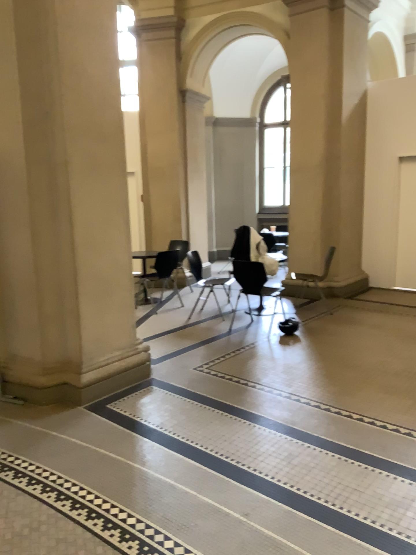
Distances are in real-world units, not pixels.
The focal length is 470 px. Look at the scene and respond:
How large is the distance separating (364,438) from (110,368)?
6.35 ft

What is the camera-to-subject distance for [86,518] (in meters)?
2.24

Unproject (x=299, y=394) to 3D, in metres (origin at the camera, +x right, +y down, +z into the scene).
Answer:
(0.69, 0.91, 3.55)

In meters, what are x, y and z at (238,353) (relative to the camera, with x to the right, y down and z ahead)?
(0.28, 0.75, 4.50)

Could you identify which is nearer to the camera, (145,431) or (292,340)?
(145,431)

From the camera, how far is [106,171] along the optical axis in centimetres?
355

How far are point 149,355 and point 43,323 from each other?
124cm

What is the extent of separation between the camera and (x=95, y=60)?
338 cm

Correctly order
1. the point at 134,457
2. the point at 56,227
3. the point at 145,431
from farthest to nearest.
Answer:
the point at 56,227
the point at 145,431
the point at 134,457

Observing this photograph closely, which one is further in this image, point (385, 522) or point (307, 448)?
point (307, 448)

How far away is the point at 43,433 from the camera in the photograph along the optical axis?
3070 millimetres

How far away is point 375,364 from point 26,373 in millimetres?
2930

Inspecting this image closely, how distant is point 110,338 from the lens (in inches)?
148

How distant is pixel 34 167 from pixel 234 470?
8.05 feet

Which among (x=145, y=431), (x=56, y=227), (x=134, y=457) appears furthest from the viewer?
(x=56, y=227)

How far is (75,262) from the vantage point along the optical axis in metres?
3.47

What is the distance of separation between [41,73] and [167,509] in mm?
2914

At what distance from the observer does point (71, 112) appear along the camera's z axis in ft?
10.8

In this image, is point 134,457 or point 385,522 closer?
point 385,522

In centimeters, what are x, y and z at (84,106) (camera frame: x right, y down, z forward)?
(-89, -122, 334)

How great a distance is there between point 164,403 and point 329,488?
56.1 inches

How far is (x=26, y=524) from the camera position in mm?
2213

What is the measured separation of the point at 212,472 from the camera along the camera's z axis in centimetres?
259
